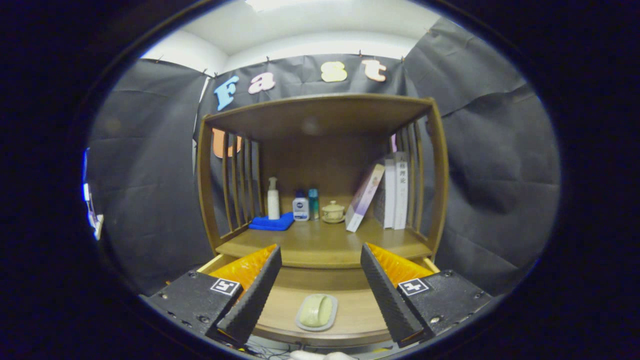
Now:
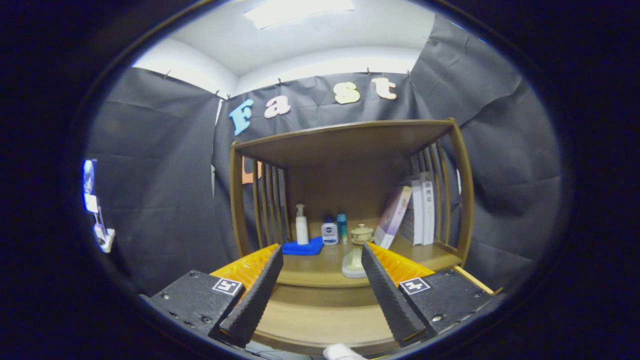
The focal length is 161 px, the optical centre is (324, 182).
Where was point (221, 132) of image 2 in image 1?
[205, 108]
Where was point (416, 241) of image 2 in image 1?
[386, 224]
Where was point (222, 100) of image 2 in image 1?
[209, 77]
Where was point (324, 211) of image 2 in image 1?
[296, 186]
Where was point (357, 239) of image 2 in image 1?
[327, 216]
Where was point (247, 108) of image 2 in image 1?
[232, 84]
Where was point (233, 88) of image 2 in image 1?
[221, 67]
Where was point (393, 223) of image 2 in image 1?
[362, 202]
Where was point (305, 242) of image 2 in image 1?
[276, 217]
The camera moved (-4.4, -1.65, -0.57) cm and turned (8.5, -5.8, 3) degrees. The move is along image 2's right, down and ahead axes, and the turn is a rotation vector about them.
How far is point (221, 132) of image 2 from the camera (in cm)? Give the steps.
Same point in image 1: (205, 108)
Lens distortion: too large to triangulate
Depth by eye ≈ 108.6 cm
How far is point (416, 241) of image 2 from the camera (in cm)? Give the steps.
Same point in image 1: (386, 224)
Lens distortion: too large to triangulate
Depth by eye ≈ 41.7 cm
